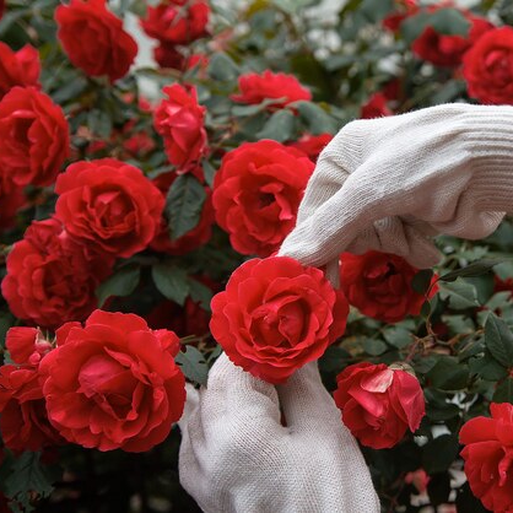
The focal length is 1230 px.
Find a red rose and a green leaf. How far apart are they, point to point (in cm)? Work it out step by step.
Red rose: at (113, 383), depth ~ 65.8 cm
Green leaf: at (474, 269), depth ~ 74.9 cm
Offset in the image plane ~ 21.1 cm
Depth offset = 74.9 - 65.8 = 9.1 cm
Distance = sqrt(offset in the image plane**2 + depth offset**2) = sqrt(21.1**2 + 9.1**2) = 23.0 cm
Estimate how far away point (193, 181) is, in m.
0.825
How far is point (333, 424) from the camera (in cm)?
70.2
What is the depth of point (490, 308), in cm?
81.4
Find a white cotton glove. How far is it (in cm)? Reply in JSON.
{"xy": [428, 179], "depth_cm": 66.3}
